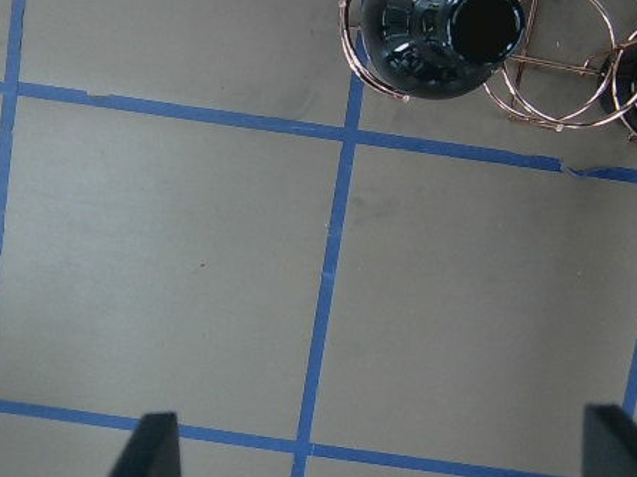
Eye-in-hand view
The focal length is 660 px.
Required end-effector translation to the bottle at column 443, row 22?
Go 2.7 cm to the right, 10.3 cm up and 7.4 cm forward.

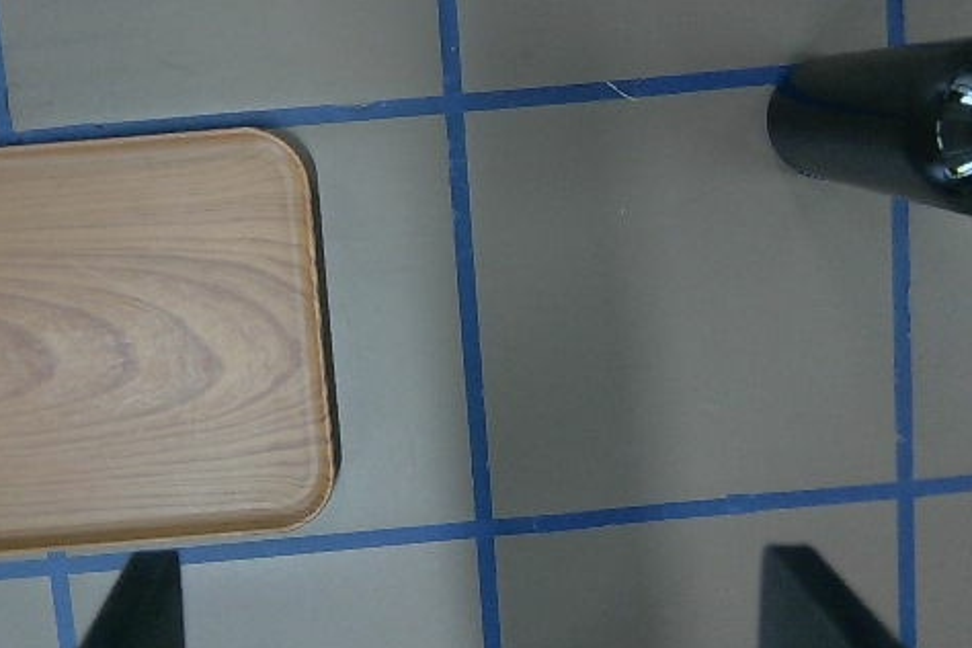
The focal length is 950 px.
Required end-effector translation to the bottle at column 929, row 124?
Go 19.6 cm to the right, 7.5 cm up and 22.2 cm forward.

